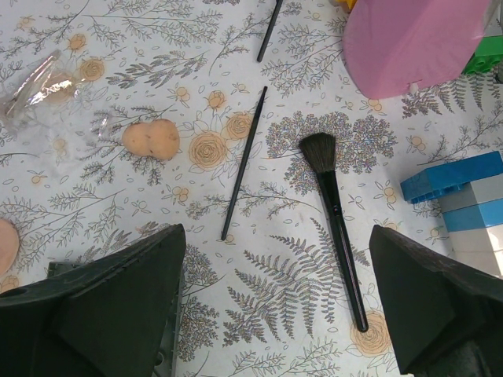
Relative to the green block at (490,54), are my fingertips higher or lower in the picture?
lower
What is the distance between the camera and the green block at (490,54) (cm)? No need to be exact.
approximately 33 cm
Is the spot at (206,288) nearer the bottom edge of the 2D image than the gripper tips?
yes
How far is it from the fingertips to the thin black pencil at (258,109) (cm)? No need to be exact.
approximately 23 cm
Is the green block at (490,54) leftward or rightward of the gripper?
right
